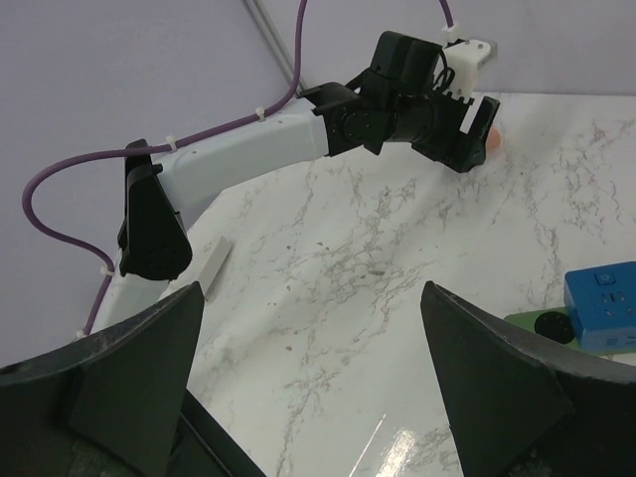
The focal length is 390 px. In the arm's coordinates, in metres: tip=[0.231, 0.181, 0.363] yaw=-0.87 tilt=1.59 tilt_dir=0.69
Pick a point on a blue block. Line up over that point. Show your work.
Blue block: pixel (601, 292)
Going straight down, the gripper lands at: (464, 470)
Gap right in the picture ≈ 0.163 m
Gap up in the picture ≈ 0.106 m
Picture right, in the arm's axes = (cos(yaw), sin(yaw)) = (cos(-0.87), sin(-0.87)) = (0.645, -0.764)
Picture up, in the arm's axes = (-sin(yaw), cos(yaw)) = (0.764, 0.645)
Move = gap right × picture right + gap up × picture up = 0.163 × (0.645, -0.764) + 0.106 × (0.764, 0.645) = (0.186, -0.056) m
Goal = tip + move = (0.231, 0.181) + (0.186, -0.056) = (0.417, 0.125) m
Length of the move = √(0.186² + (-0.056)²) = 0.194 m
Lined up before moving (within 0.02 m)? 0.194 ≥ 0.02, so no
